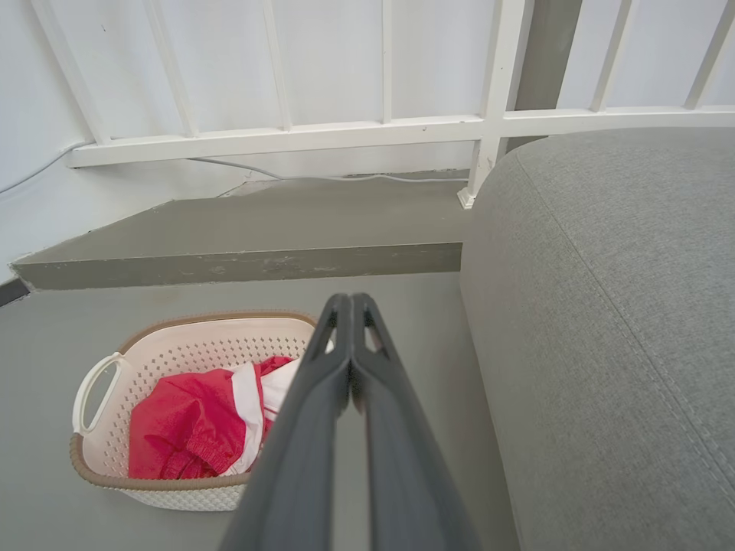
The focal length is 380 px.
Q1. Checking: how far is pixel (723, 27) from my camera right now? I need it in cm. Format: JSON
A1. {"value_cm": 65.4}

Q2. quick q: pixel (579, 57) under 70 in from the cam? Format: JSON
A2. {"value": true}

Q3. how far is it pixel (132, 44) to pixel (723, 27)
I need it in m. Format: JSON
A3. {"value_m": 1.100}

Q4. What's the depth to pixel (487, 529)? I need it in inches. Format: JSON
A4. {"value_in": 16.6}

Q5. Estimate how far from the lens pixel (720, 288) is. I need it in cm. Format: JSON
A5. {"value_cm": 24.1}

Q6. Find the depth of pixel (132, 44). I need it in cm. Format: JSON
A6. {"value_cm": 71.3}

